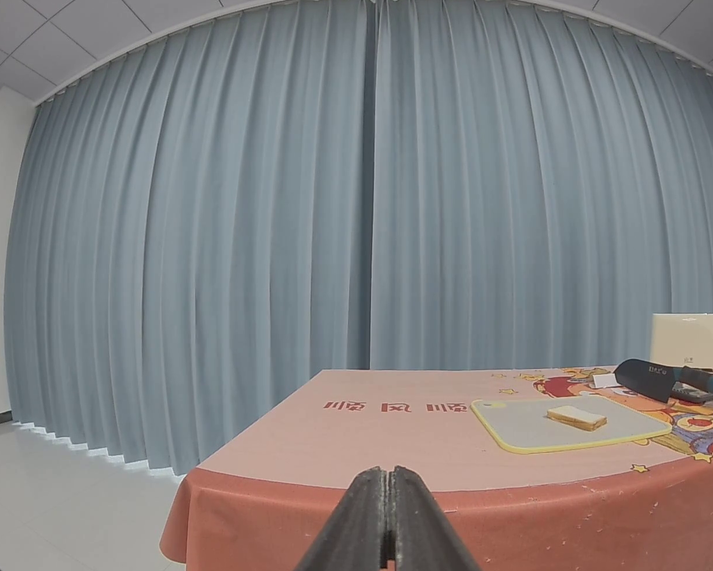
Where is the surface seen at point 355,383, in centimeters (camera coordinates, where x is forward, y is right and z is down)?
(64.5, -0.4, 21.4)

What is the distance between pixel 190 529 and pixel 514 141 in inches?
66.91

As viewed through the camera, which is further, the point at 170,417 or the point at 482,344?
the point at 170,417

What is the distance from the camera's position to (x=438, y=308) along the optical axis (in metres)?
1.279

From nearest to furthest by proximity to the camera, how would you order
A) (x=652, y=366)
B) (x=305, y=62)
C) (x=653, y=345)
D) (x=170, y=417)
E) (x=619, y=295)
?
(x=652, y=366) < (x=653, y=345) < (x=619, y=295) < (x=170, y=417) < (x=305, y=62)

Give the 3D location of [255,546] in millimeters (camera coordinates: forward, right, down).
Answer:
(201, -93, 224)

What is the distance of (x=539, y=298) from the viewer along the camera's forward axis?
1213 millimetres

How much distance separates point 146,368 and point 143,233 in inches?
28.58

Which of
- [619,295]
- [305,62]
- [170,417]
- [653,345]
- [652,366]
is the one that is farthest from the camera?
[305,62]

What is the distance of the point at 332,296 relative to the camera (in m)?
1.316

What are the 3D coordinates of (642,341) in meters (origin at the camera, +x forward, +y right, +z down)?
(1.125, 1.432, 0.246)

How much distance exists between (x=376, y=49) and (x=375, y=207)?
943 mm

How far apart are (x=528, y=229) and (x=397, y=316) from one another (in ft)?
2.359

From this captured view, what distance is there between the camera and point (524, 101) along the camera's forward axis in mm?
1318

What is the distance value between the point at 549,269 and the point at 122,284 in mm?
2194

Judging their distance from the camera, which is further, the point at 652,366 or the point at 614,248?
the point at 614,248

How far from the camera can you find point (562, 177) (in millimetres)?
1249

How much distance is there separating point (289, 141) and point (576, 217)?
1.429m

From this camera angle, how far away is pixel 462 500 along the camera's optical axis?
0.199m

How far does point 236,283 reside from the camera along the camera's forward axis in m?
1.396

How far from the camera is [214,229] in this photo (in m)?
1.453

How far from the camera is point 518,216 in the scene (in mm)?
1260

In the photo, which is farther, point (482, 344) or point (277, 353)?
point (277, 353)
